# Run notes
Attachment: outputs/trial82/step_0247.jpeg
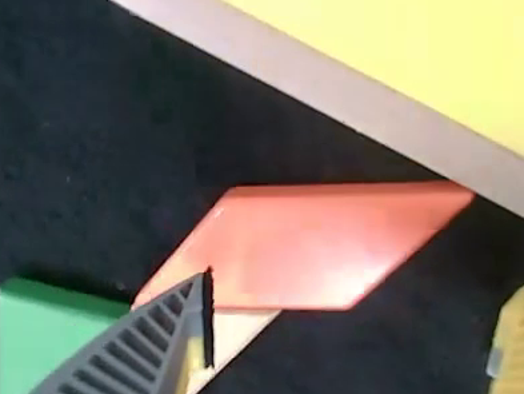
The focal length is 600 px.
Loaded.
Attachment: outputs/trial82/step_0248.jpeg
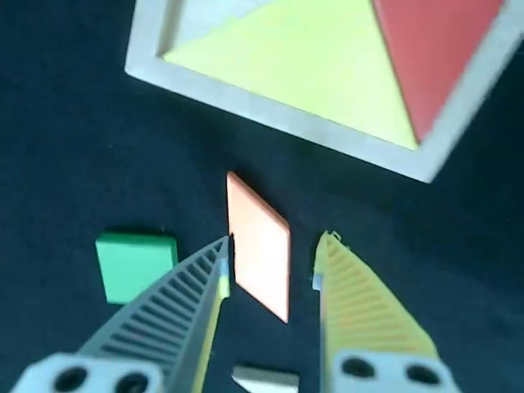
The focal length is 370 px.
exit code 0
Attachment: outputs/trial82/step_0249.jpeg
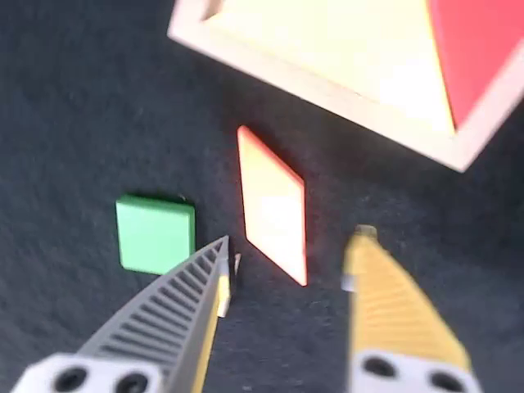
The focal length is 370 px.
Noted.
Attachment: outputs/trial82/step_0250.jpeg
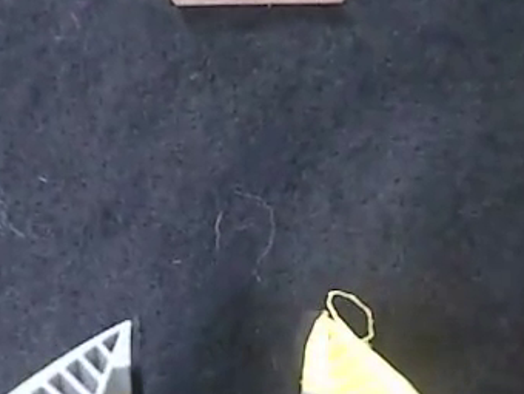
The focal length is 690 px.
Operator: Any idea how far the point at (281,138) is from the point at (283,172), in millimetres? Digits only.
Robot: 7
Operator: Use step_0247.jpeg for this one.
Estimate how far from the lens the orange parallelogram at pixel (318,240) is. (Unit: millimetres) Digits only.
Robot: 124
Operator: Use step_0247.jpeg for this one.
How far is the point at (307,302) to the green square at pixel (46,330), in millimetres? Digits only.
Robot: 63
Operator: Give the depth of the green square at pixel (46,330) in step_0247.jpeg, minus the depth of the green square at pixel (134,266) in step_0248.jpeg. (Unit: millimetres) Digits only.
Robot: -23
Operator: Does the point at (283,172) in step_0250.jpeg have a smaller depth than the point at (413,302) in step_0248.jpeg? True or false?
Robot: True
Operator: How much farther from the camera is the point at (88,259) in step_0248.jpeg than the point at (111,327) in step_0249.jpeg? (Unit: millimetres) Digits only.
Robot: 90
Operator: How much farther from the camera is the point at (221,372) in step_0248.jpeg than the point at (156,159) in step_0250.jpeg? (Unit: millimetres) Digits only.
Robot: 55
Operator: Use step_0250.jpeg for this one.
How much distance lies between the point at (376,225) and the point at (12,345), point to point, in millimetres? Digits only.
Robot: 76
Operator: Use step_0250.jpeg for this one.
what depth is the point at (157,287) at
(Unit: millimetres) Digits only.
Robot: 136
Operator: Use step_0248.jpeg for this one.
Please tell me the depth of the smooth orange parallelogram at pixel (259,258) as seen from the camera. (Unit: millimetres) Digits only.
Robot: 161
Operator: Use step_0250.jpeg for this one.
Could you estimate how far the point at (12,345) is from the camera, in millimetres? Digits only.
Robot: 136
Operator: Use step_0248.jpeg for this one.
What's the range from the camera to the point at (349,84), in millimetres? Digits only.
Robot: 130
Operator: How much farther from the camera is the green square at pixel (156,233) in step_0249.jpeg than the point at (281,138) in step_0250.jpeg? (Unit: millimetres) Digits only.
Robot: 27
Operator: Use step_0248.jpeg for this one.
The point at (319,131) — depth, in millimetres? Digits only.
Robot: 138
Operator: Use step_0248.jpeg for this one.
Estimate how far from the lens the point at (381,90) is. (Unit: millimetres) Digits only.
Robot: 129
